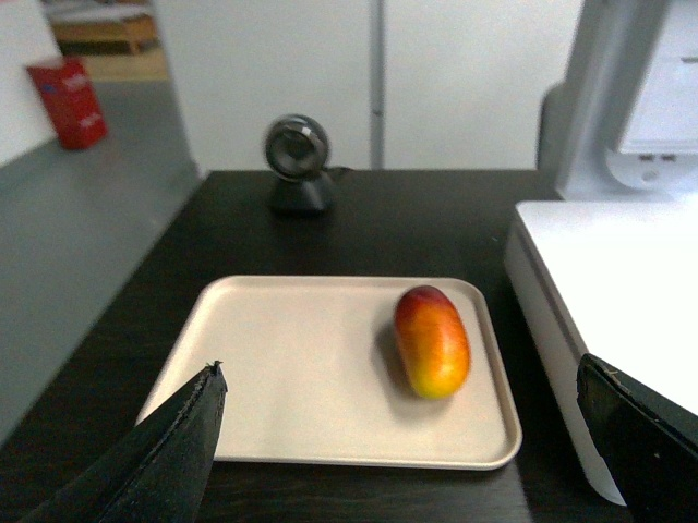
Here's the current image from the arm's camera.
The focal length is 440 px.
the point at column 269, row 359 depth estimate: 41.7 cm
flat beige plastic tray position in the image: column 273, row 372
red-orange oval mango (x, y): column 432, row 340
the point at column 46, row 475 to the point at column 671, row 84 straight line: 65.1 cm
